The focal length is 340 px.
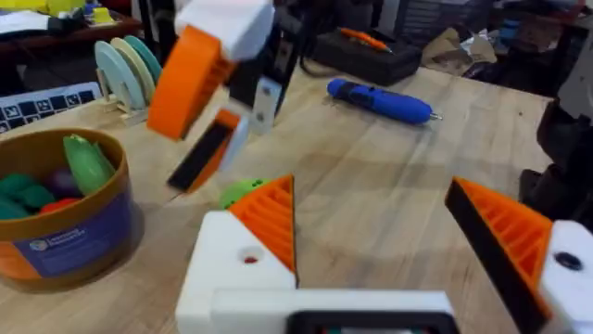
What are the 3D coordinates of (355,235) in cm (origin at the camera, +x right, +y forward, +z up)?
(7.1, 39.1, -7.5)

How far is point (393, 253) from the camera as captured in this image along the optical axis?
374mm

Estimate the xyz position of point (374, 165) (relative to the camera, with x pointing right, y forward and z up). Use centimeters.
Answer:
(12.2, 51.0, 0.7)

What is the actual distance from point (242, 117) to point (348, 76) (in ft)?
1.821

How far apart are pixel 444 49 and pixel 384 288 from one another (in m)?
1.394

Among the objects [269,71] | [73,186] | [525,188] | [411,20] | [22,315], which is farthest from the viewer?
[411,20]

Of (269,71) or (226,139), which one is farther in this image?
(226,139)

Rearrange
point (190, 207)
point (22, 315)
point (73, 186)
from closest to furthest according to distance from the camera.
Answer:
point (22, 315) < point (73, 186) < point (190, 207)

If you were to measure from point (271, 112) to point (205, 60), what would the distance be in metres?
0.121

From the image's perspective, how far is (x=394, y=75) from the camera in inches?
30.22

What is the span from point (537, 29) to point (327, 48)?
56.03 inches

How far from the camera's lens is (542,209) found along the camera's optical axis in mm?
417

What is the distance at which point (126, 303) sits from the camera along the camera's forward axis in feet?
0.991

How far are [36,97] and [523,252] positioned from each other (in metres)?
1.605

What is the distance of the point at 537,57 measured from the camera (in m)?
1.645

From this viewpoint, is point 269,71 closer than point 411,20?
Yes

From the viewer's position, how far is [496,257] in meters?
0.131

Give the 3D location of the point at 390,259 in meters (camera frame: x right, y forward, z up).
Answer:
(0.105, 0.366, -0.096)

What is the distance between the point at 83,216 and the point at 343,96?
0.517 m

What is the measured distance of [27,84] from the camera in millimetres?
1264

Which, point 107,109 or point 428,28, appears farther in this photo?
point 428,28

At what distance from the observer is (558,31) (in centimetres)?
160.8

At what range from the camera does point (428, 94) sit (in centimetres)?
75.5
